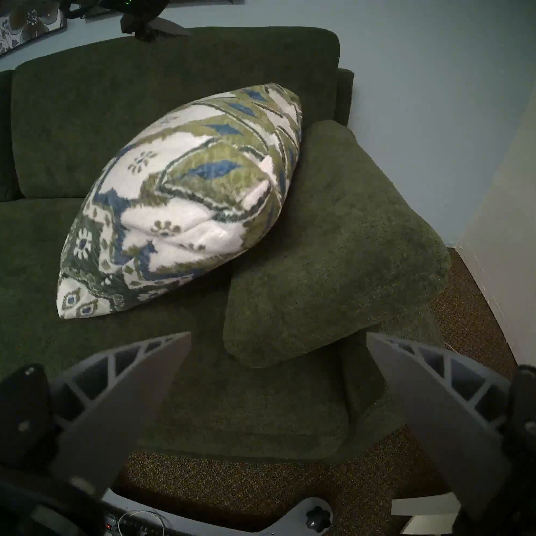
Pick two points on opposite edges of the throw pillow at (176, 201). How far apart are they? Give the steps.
True span ≈ 17.5 cm
Edge pixels: (140, 132), (211, 269)
Span in the image = √((211 - 140)² + (269 - 132)²) = 154 px
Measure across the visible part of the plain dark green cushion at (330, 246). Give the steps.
True span ≈ 28.2 cm
Edge pixels: (223, 336), (397, 191)
Span in the image = √((397 - 223)² + (336 - 191)²) = 226 px
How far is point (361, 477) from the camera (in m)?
0.701
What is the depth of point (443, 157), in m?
1.088
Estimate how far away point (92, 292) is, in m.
0.367
